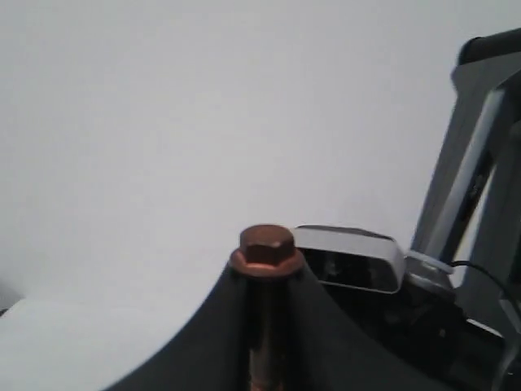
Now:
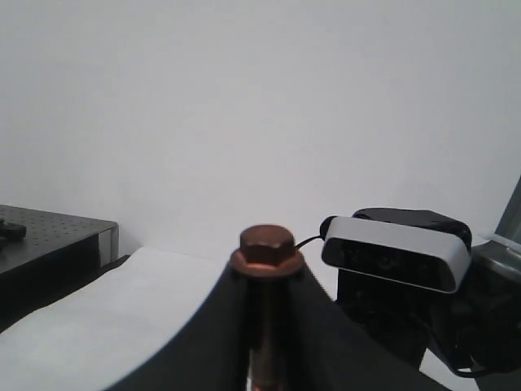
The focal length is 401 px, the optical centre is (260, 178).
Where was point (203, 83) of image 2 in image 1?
[74, 122]
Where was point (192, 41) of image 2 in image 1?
[60, 80]
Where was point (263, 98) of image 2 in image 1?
[140, 135]
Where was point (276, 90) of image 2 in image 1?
[152, 126]
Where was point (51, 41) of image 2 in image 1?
out of view
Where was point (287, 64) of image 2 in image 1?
[162, 100]
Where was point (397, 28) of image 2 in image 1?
[263, 64]
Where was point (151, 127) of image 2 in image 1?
[20, 171]
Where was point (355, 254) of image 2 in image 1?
moved
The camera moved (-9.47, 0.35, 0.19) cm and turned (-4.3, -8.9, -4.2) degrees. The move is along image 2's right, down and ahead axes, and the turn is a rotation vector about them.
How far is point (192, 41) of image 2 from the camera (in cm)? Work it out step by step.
Match in image 1: (60, 80)
Lens distortion: small
With the camera's turn undone = (60, 80) rotated by (4.3, 8.9, 4.2) degrees = (138, 43)
Shift in x = 138 - 192 = -54 px
Pixels from centre = 138 - 260 = -122 px
Depth = (focal length * move right - pixels from centre * move ahead) / shift = (401 * (-9.47) - (-122) * 0.19) / (-54) = (-3797.47 - (-23.18)) / (-54) = -3774.29 / (-54) = 69.9 cm
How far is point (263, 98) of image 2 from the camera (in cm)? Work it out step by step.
Match in image 1: (140, 135)
Lens distortion: small
With the camera's turn undone = (140, 135) rotated by (4.3, 8.9, 4.2) degrees = (209, 100)
Shift in x = 209 - 263 = -54 px
Pixels from centre = 209 - 260 = -51 px
Depth = (focal length * move right - pixels from centre * move ahead) / shift = (401 * (-9.47) - (-51) * 0.19) / (-54) = (-3797.47 - (-9.69)) / (-54) = -3787.78 / (-54) = 70.1 cm
